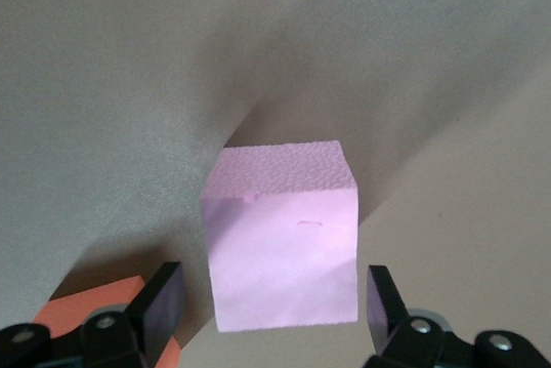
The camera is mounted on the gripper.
<question>Suppose a tracker confused the two and placed the end pink block at (280, 204) at the orange block at (64, 314)'s location. In the image, is its error toward the right or left?</question>
<answer>Left.</answer>
<question>Turning the camera which way, right or left, would succeed in moving the orange block at (64, 314) toward the centre of the frame?</question>
<answer>Left.</answer>
<question>If you read the image row by row starting at the bottom edge, which of the end pink block at (280, 204) or the orange block at (64, 314) comes up first?</question>
<answer>The orange block.</answer>
